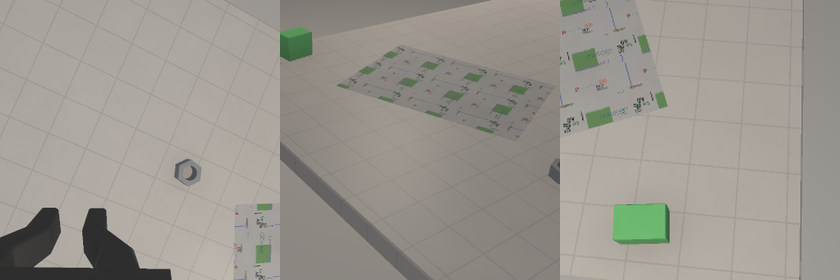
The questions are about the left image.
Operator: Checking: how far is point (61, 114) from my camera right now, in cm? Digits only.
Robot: 35.4
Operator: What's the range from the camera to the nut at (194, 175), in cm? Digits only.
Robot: 38.2
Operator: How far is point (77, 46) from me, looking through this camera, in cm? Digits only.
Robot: 35.7
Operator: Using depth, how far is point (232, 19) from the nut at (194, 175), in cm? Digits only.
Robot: 23.2
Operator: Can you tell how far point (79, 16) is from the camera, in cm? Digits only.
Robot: 35.7
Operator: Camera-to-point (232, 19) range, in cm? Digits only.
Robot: 39.9
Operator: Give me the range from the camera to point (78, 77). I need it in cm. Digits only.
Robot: 35.8
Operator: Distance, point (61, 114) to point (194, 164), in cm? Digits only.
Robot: 19.2
